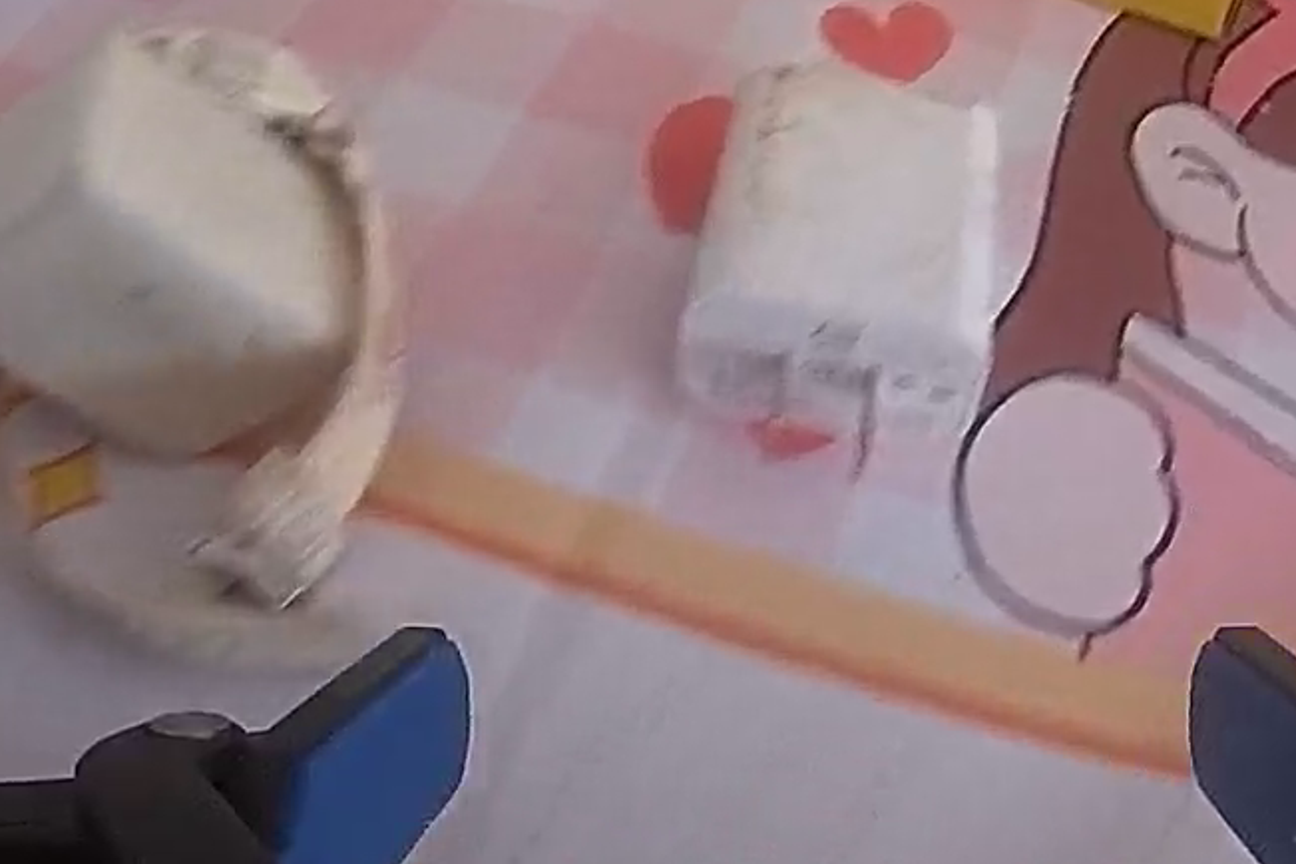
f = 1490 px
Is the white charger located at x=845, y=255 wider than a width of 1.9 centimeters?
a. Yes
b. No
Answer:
a
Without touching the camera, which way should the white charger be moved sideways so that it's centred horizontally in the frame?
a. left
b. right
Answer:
a
